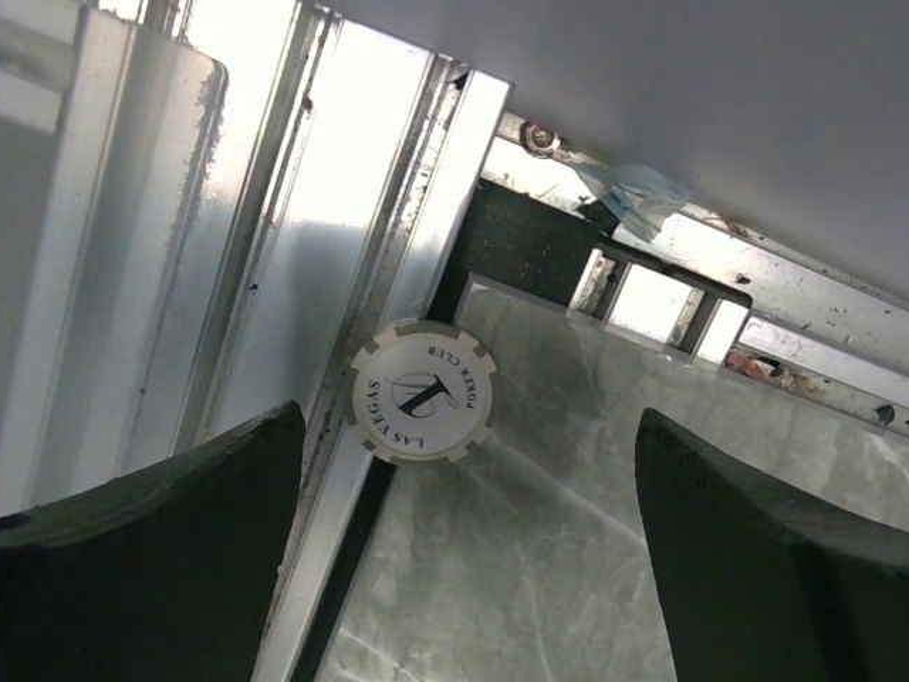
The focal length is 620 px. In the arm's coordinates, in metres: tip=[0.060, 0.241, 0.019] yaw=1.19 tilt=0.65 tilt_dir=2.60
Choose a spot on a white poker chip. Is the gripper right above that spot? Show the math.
White poker chip: at (422, 397)
Where the gripper would land: (465, 401)
Offset right in the picture ≈ -0.012 m
Offset up in the picture ≈ 0.002 m
Picture right, in the arm's axes = (cos(yaw), sin(yaw)) = (cos(1.19), sin(1.19)) = (0.372, 0.928)
Picture up, in the arm's axes = (-sin(yaw), cos(yaw)) = (-0.928, 0.372)
Move = offset right × picture right + offset up × picture up = -0.012 × (0.372, 0.928) + 0.002 × (-0.928, 0.372) = (-0.006, -0.010) m
New position = tip + move = (0.060, 0.241) + (-0.006, -0.010) = (0.054, 0.231) m
Length of the move = √((-0.006)² + (-0.010)²) = 0.012 m
Lined up (within 0.02 m)? 0.012 < 0.02, so yes
